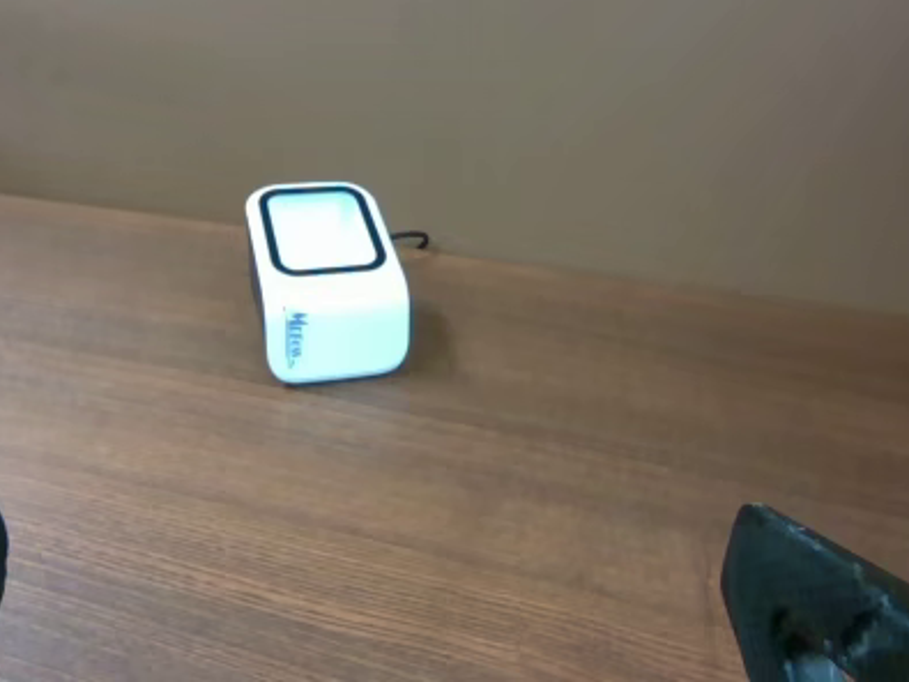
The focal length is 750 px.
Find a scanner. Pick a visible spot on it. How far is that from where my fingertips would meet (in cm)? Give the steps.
Where the fingertips would meet: at (363, 540), depth ≈ 9.5 cm
Scanner: at (323, 284), depth ≈ 44.6 cm
Forward = object depth - fingertip depth = 44.6 - 9.5 = 35.1 cm
Right of the fingertips ≈ -2.5 cm
Down from the fingertips ≈ -2.4 cm
Straight-line distance = sqrt(forward^2 + right^2 + down^2) = sqrt(35.1^2 + (-2.5)^2 + (-2.4)^2) = 35.3 cm
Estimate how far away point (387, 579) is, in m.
0.326
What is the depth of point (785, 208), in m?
0.563
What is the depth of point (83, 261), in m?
0.604
